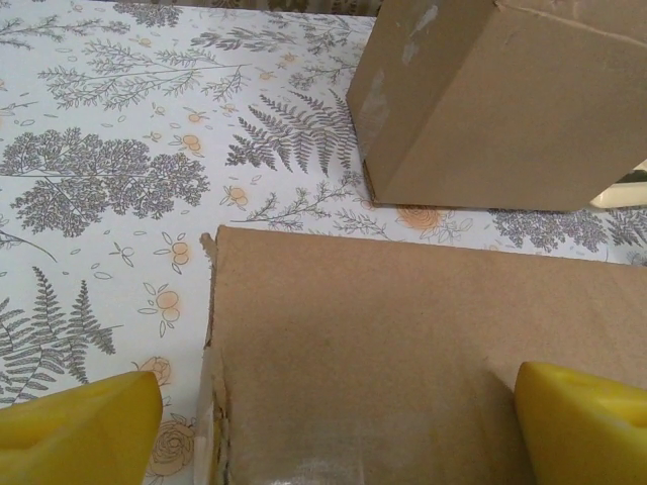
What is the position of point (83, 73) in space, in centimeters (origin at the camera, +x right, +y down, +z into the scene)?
(-19.5, -13.6, 31.2)

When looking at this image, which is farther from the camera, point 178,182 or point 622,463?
point 178,182

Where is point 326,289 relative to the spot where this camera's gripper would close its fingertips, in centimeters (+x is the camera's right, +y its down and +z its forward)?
(-0.2, -2.3, 0.1)

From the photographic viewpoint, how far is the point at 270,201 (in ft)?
0.998

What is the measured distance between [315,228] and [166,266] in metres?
0.111

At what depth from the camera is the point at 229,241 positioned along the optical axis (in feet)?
0.304

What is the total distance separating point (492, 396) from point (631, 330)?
61mm

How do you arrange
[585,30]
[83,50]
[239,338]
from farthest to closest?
1. [83,50]
2. [585,30]
3. [239,338]

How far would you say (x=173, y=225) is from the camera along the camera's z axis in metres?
0.270

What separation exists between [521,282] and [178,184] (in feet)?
0.804

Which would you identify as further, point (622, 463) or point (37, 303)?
point (37, 303)

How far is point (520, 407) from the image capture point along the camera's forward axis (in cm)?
9.1

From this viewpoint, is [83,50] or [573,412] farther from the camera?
[83,50]

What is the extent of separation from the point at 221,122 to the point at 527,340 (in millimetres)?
294

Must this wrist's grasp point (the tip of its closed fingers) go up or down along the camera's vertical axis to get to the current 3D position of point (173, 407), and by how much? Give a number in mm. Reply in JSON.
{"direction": "down", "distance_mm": 57}

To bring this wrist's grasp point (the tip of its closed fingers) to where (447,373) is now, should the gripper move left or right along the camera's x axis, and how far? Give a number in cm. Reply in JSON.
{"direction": "right", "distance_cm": 2.6}

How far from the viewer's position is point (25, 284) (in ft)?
0.740

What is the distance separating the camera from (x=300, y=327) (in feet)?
0.285

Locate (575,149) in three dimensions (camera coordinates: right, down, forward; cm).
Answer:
(19.3, -7.3, 30.3)

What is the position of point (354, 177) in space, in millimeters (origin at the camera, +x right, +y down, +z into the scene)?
(24, -57, 342)

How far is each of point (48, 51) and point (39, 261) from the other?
0.189 m

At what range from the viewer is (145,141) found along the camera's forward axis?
0.974 feet

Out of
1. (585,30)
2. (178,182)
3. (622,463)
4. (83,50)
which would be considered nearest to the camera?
(622,463)

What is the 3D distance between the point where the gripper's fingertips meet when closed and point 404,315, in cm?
2.4

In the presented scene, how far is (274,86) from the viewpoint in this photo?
0.369 meters

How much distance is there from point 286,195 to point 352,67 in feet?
0.636

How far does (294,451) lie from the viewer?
0.073 meters
